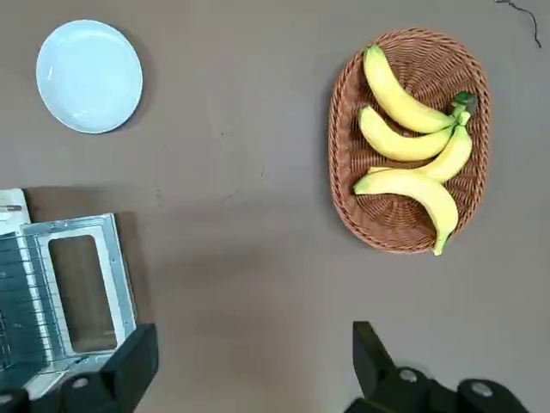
1. Let me know the depth of the spot at pixel [429, 155].
Options: 27.8 cm | 106.3 cm | 14.2 cm | 54.3 cm
54.3 cm
2. Compute the depth of the spot at pixel [483, 208] in camera coordinates.
Options: 59.0 cm | 117.2 cm | 41.8 cm | 83.1 cm
59.0 cm
3. What's the camera's distance to the spot at pixel [47, 41]?
Options: 56.1 cm | 29.0 cm | 15.0 cm
56.1 cm
4. How far apart are the spot at pixel [47, 41] and the spot at pixel [224, 392] in real space, point to point?
Options: 15.5 cm | 71.7 cm | 33.3 cm
71.7 cm
5. the spot at pixel [224, 392] further than 200 cm from cam
Options: No | Yes
No
6. Camera distance of the spot at pixel [331, 307]?
Options: 62.6 cm | 90.2 cm
62.6 cm
7. Please estimate how far the spot at pixel [483, 208] lies from the spot at pixel [429, 155].
Options: 7.1 cm | 3.2 cm | 15.5 cm
15.5 cm
